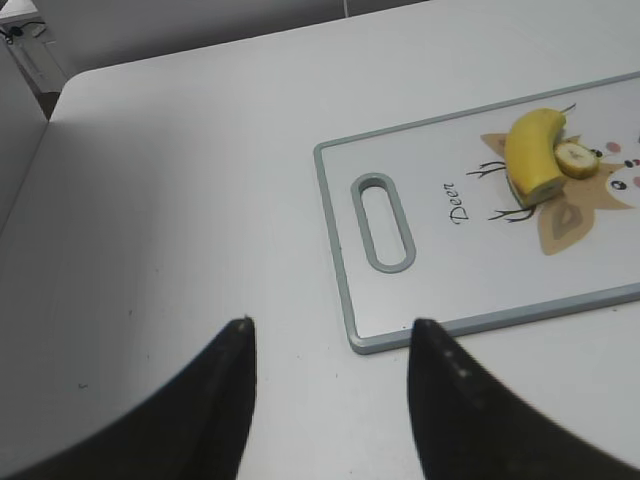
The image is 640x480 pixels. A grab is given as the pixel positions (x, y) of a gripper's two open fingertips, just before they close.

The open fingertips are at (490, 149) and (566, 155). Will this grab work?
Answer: Yes

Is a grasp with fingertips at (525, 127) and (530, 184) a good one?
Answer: No

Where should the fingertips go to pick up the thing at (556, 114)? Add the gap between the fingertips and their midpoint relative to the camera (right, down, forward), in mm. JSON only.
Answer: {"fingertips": [[489, 159], [564, 164]], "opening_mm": 58, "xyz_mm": [172, -51, 414]}

